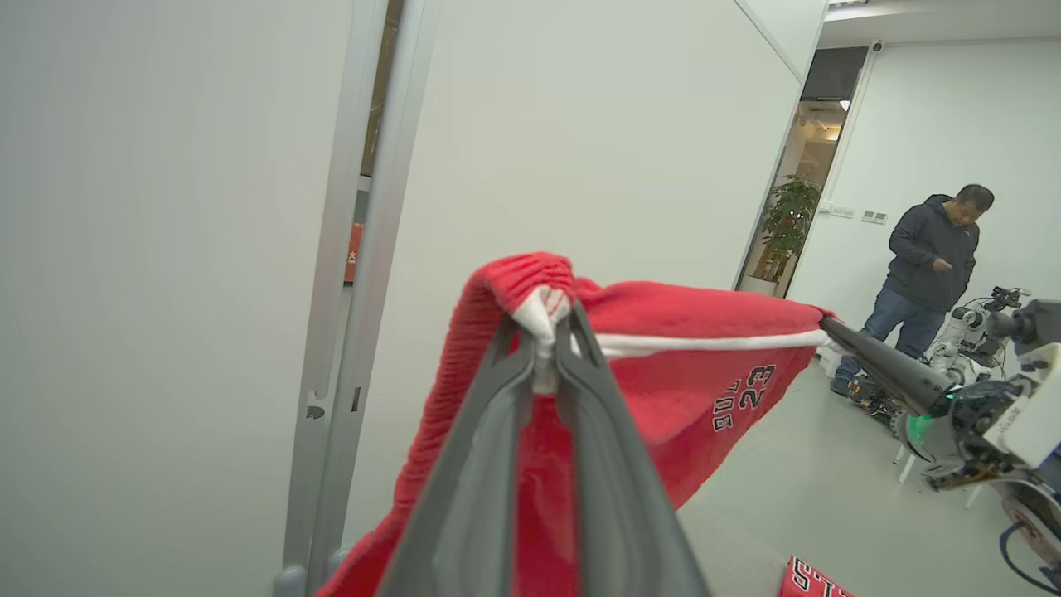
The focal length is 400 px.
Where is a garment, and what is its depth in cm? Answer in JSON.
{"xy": [926, 241], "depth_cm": 224.4}
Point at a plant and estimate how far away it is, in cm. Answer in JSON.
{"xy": [793, 196], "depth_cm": 324.5}
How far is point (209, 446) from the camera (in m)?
0.43
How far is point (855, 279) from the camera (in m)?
2.86
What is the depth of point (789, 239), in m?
3.30
